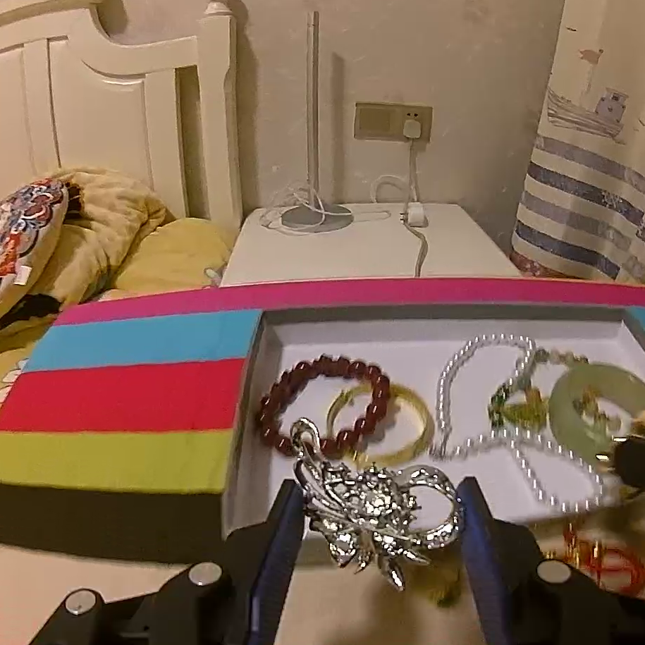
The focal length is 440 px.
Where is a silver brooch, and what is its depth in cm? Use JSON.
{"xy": [373, 507], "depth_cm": 11.9}
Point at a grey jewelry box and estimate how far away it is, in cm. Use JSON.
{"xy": [248, 414], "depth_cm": 22.7}
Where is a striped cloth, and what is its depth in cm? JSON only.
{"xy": [115, 385], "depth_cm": 26.9}
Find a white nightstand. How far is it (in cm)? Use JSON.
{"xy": [369, 243], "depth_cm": 78.2}
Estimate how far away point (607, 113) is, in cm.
57.7
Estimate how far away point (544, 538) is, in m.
0.20
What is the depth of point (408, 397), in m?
0.26
